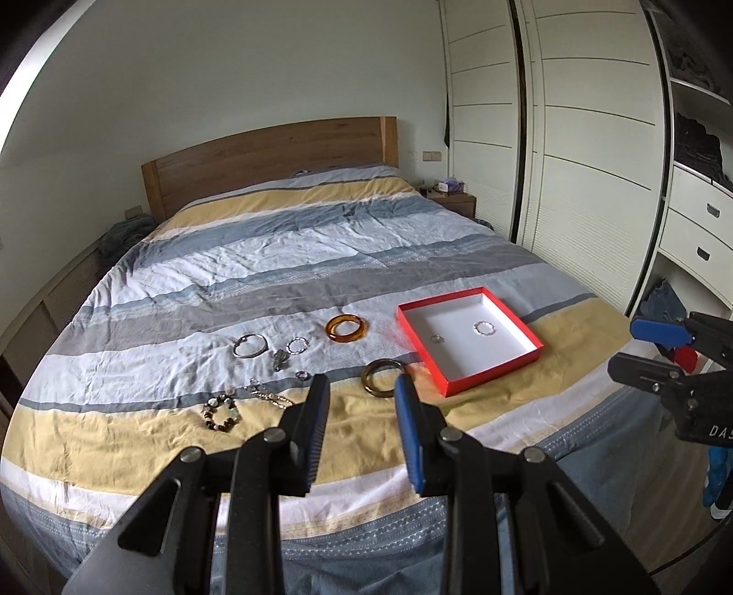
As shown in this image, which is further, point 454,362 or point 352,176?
point 352,176

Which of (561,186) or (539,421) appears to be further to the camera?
(561,186)

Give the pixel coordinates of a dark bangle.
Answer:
(367, 382)

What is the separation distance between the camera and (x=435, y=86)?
5.415ft

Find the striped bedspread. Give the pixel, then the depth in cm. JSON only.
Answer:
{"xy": [321, 256], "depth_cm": 83.8}

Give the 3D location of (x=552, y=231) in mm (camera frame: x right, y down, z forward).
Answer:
(1065, -432, 1275)

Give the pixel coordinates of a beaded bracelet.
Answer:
(222, 414)

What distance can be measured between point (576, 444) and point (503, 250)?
672 mm

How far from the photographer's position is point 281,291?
2.212 ft

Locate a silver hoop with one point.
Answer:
[250, 355]

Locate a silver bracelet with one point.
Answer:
[484,328]

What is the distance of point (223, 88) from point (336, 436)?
2.109 meters

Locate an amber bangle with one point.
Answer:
(347,336)

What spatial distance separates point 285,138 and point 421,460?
1996 mm

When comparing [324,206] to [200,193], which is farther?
[200,193]

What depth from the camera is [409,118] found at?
1.774m

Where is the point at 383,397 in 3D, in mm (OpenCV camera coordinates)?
(31, 134, 408)

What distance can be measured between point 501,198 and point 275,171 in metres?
1.530

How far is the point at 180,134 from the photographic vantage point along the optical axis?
1.349 m

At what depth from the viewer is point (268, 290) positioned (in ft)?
2.240

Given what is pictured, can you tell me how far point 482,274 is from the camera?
68.1 cm

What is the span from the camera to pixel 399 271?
71.6 cm

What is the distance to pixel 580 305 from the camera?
0.545m
